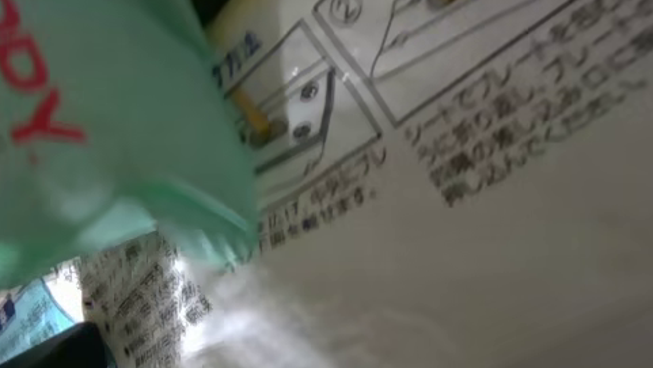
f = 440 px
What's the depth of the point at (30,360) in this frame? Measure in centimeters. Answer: about 7.2 cm
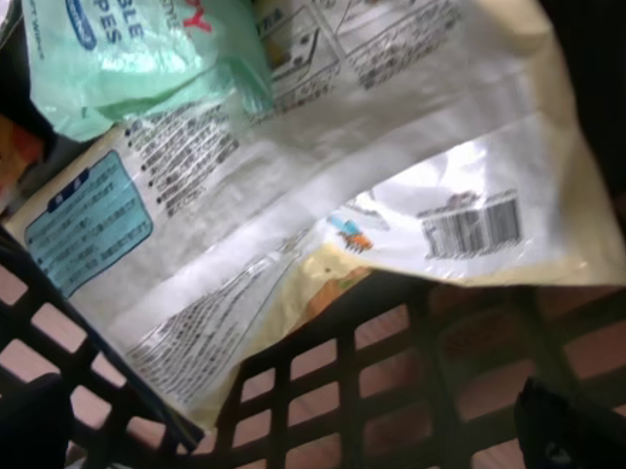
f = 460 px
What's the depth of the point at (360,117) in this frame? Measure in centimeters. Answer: about 12.4 cm
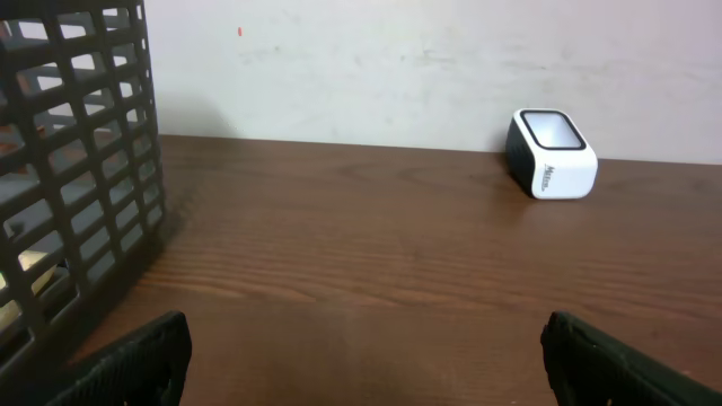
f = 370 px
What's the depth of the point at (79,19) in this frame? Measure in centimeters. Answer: about 22.3 cm
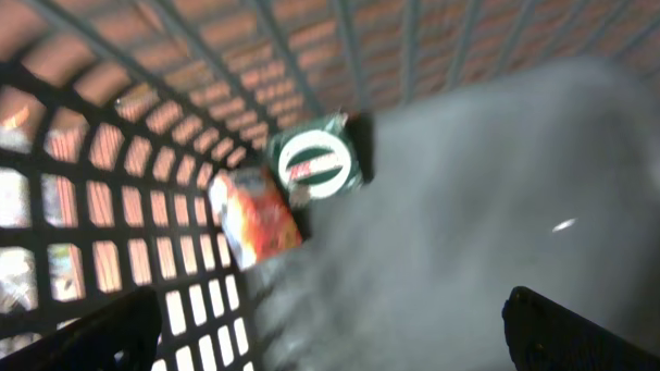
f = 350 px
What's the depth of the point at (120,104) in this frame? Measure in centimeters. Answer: about 18.8 cm
